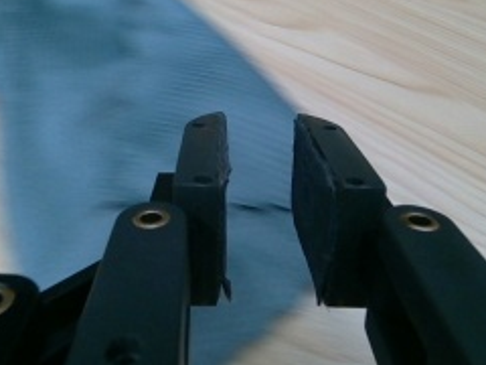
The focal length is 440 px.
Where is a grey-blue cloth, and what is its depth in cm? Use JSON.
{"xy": [98, 61], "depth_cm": 19.7}
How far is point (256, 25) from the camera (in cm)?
20.9
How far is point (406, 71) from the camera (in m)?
0.192
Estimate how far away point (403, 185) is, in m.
0.162
